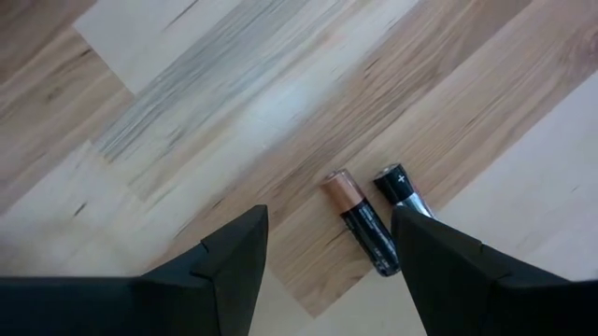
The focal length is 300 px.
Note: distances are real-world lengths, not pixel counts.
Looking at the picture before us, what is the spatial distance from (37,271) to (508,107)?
227 mm

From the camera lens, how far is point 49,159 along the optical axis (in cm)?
13.8

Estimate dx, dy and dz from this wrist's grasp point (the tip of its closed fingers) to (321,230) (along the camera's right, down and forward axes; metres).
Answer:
(-0.001, 0.008, 0.027)

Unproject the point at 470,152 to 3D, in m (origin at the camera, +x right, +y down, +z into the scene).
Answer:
(0.074, -0.008, 0.133)

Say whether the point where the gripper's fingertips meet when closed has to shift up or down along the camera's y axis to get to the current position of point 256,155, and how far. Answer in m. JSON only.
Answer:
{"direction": "up", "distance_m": 0.026}

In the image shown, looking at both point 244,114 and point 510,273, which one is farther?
point 244,114

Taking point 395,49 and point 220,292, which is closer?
point 220,292

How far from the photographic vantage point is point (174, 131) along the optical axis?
136 mm

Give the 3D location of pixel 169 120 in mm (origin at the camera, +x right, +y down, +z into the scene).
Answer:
(-60, -23, 135)

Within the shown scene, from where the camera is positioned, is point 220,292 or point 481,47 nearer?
point 220,292

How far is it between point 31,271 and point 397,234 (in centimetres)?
16.6

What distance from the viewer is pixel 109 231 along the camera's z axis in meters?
0.139

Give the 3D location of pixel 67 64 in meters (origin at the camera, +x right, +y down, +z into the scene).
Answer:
(-0.106, -0.048, 0.135)

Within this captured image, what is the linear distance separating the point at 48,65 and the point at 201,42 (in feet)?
0.232

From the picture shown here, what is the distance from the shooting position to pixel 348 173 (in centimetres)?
13.4

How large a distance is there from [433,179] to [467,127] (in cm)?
2.7

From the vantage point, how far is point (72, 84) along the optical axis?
135 mm

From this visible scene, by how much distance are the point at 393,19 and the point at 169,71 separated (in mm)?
101

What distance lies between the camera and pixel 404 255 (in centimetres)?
9.4

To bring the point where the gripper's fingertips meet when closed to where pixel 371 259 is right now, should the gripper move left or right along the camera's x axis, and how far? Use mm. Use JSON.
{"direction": "right", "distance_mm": 21}

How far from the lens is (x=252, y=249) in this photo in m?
0.090

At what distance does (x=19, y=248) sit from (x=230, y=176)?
10.6 cm

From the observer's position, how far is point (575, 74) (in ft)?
0.425

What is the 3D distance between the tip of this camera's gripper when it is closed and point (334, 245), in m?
0.031

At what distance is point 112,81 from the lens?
135mm
